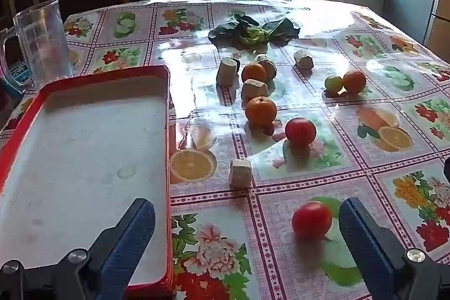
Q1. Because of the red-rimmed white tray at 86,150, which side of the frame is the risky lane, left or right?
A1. left

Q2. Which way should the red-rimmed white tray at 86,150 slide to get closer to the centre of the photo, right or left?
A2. right

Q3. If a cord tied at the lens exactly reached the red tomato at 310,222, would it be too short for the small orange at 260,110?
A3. yes

